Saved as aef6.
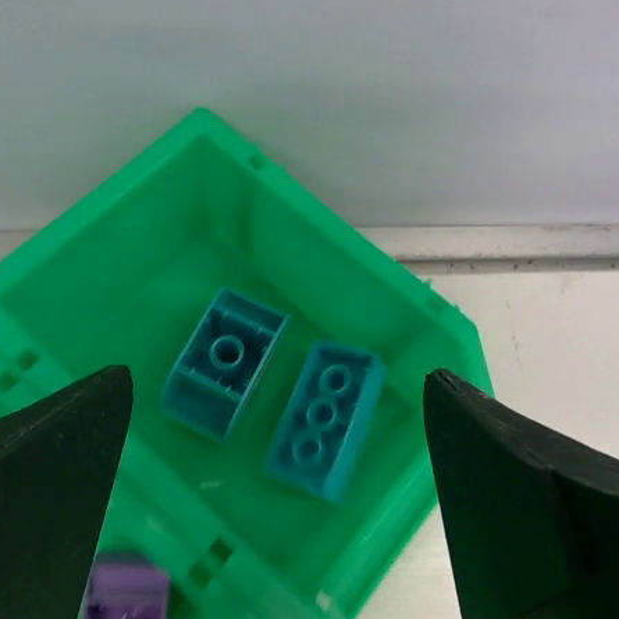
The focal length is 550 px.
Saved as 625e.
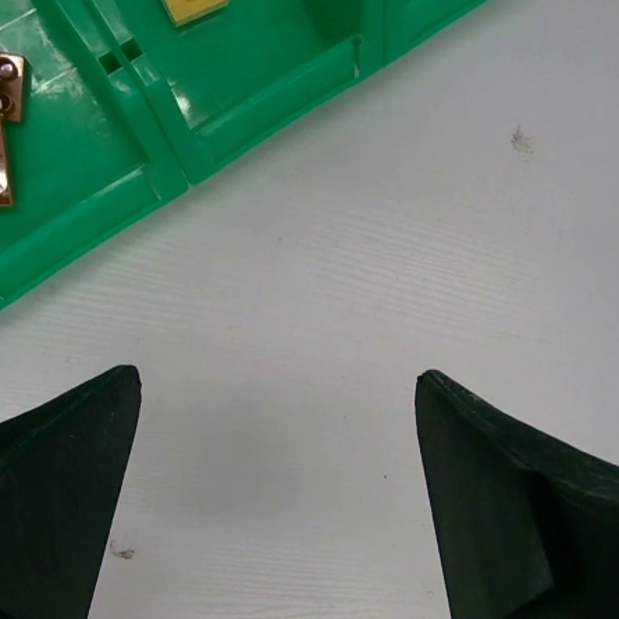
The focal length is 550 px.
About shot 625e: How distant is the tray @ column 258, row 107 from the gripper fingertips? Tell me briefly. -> The gap from the gripper tips to the tray @ column 258, row 107 is around 16.2 cm.
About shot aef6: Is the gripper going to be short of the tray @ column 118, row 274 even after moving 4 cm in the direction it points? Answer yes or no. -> yes
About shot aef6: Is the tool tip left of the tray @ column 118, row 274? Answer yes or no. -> no
